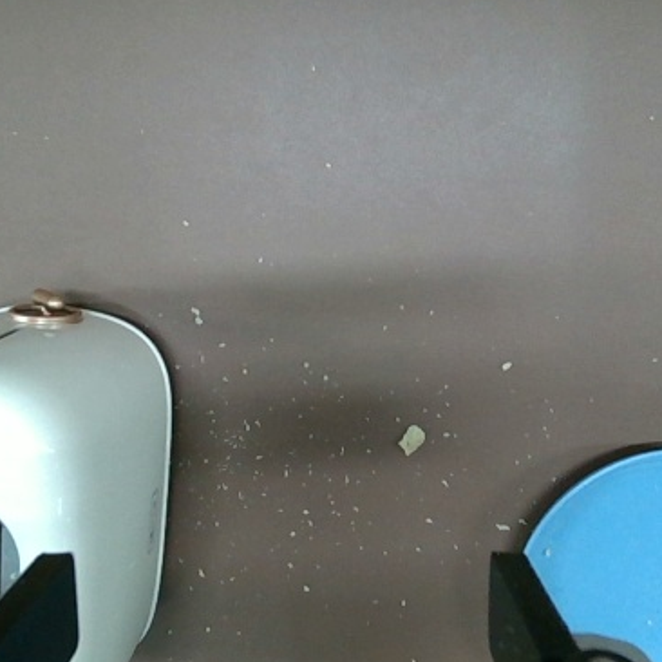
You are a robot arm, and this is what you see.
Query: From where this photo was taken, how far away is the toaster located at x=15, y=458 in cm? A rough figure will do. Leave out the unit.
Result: 29
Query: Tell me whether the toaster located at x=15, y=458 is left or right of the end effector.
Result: left
